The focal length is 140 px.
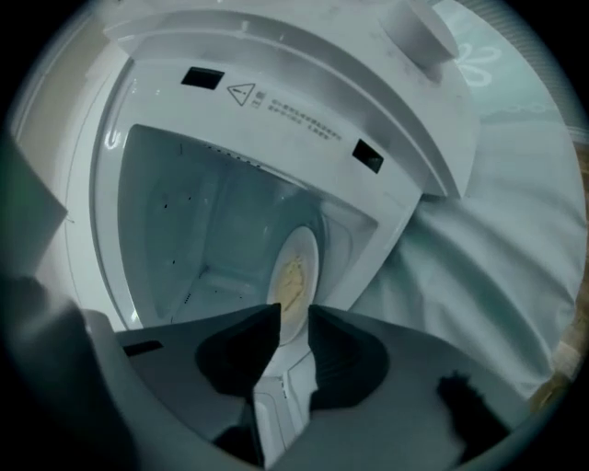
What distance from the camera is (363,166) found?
77mm

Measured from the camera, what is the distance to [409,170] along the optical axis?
0.075m

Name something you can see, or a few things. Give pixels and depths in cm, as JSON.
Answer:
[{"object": "plate", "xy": [293, 277], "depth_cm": 17.1}]

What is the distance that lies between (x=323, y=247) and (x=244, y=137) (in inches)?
4.95

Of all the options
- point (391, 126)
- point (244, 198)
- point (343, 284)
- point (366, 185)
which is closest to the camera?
point (391, 126)

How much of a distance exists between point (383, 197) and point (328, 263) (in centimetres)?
8.0

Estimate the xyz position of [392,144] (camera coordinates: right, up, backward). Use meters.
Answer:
(0.059, 0.054, -0.064)

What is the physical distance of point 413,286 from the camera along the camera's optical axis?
8.8 centimetres

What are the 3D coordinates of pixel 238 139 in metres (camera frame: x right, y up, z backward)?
(-0.029, 0.050, -0.061)

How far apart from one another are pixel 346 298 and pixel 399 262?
59 millimetres

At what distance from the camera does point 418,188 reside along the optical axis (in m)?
0.085

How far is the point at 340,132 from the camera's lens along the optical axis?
0.212 feet

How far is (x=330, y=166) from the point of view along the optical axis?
73 millimetres

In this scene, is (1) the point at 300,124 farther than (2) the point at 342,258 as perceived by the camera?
No

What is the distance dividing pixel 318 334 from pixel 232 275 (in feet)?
1.104

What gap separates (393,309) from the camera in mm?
96

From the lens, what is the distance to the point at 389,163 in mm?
77

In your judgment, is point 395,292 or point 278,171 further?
point 395,292
